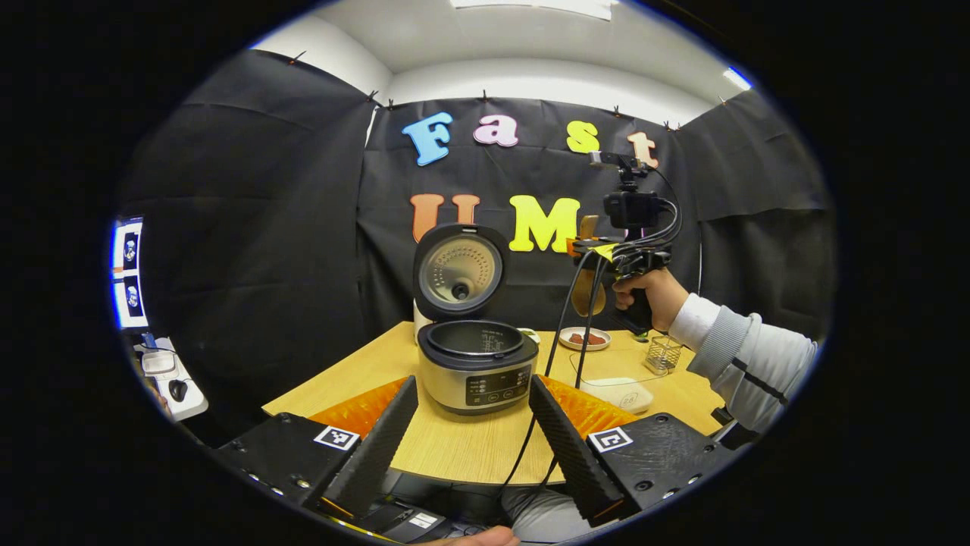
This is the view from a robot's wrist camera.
[request] Given the location of the lid at x=459, y=255, what camera-frame translation (left/right, up/down, forward/back) would bring the rice cooker at x=476, y=353 to it?
[reply] left: 2 in, then up: 8 in, then forward: 6 in
[request] Does the lid measure under 3 in across? Reply YES or NO.
[reply] NO
